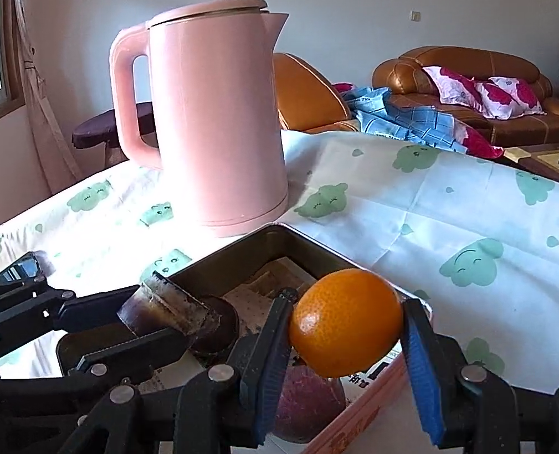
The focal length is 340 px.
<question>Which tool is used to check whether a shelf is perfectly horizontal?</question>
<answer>A spirit level</answer>
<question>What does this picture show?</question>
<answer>Black gripper fingers hold an orange over an open container on a patterned tablecloth, with a pink kettle behind it and a living room in the background.</answer>
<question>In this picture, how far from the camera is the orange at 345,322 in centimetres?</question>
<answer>9.9</answer>
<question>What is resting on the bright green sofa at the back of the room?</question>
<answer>Cushions, but the sofa is brown</answer>
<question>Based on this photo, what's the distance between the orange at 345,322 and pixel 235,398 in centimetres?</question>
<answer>4.1</answer>
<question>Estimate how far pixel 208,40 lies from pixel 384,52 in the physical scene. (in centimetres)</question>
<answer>259.2</answer>
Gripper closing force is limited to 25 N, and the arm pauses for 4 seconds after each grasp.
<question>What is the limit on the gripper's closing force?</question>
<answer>The closing force is limited to 25 N.</answer>
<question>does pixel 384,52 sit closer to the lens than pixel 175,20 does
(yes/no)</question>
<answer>no</answer>
